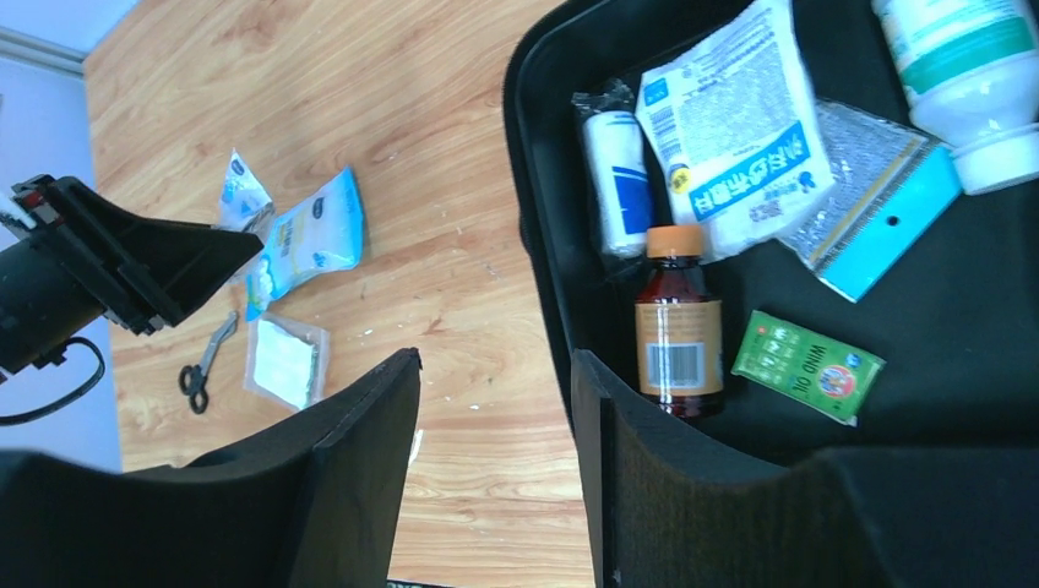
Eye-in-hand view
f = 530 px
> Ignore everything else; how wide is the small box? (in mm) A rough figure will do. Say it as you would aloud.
thirty-four millimetres
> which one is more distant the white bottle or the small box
the small box
